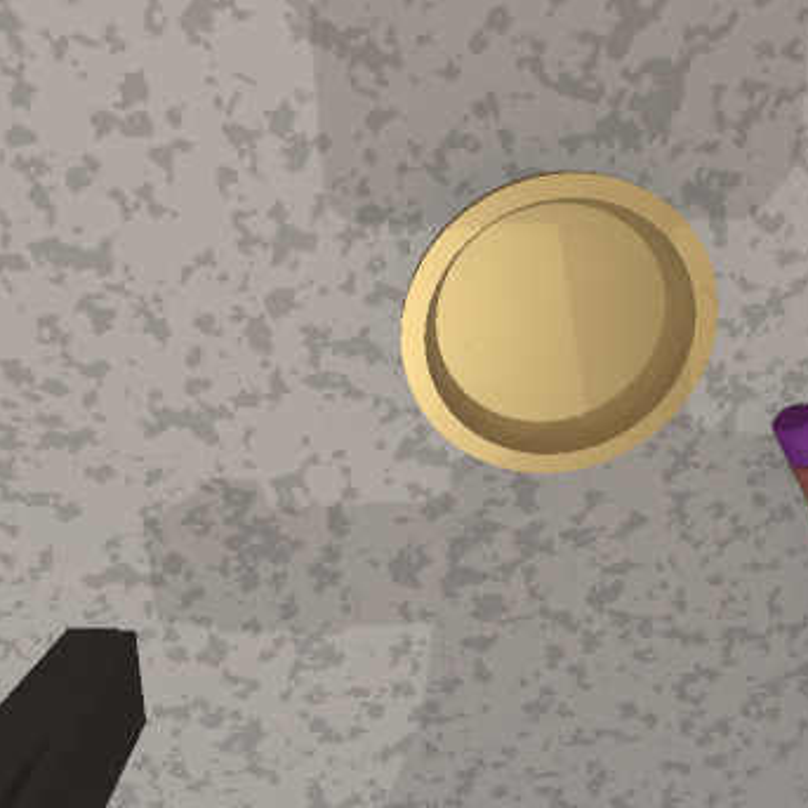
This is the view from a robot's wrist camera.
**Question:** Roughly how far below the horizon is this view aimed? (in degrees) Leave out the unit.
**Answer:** 63

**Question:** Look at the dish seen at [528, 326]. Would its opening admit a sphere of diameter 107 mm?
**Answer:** No

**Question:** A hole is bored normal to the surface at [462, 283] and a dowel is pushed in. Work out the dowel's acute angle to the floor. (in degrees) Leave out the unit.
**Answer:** 90

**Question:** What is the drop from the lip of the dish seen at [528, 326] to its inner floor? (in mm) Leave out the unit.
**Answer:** 8

